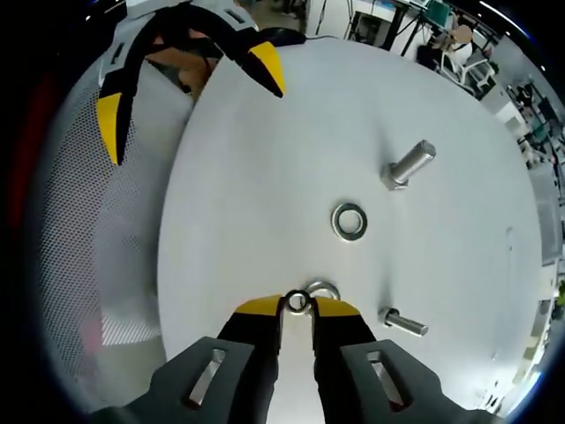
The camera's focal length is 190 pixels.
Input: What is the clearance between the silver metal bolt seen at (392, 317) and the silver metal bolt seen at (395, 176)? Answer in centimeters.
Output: 11.5 cm
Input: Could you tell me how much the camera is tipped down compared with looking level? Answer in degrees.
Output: 74°
